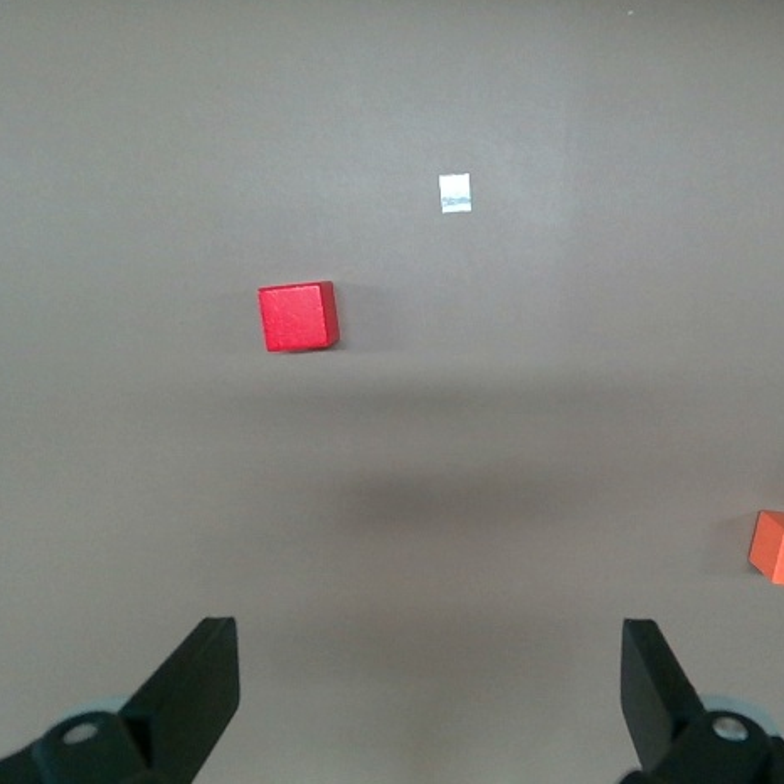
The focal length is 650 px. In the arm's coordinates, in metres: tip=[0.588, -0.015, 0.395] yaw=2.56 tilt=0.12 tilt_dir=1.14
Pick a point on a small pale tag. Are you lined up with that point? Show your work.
Small pale tag: at (455, 194)
Going straight down, the gripper lands at: (452, 364)
Error right in the picture ≈ 0.006 m
Error up in the picture ≈ 0.140 m
Picture right, in the arm's axes = (cos(yaw), sin(yaw)) = (cos(2.56), sin(2.56)) = (-0.836, 0.549)
Picture up, in the arm's axes = (-sin(yaw), cos(yaw)) = (-0.549, -0.836)
Move = error right × picture right + error up × picture up = 0.006 × (-0.836, 0.549) + 0.140 × (-0.549, -0.836) = (-0.082, -0.114) m
Target = tip + move = (0.588, -0.015) + (-0.082, -0.114) = (0.506, -0.129) m
Length of the move = √((-0.082)² + (-0.114)²) = 0.140 m
Lined up (within 0.02 m)? 0.140 ≥ 0.02, so no
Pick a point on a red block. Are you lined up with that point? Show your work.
Red block: at (296, 313)
Going straight down, the gripper lands at: (452, 364)
Error right in the picture ≈ -0.116 m
Error up in the picture ≈ 0.051 m
Picture right, in the arm's axes = (cos(yaw), sin(yaw)) = (cos(2.56), sin(2.56)) = (-0.836, 0.549)
Picture up, in the arm's axes = (-sin(yaw), cos(yaw)) = (-0.549, -0.836)
Move = error right × picture right + error up × picture up = -0.116 × (-0.836, 0.549) + 0.051 × (-0.549, -0.836) = (0.069, -0.106) m
Target = tip + move = (0.588, -0.015) + (0.069, -0.106) = (0.657, -0.121) m
Length of the move = √(0.069² + (-0.106)²) = 0.126 m
Lined up (within 0.02 m)? 0.126 ≥ 0.02, so no
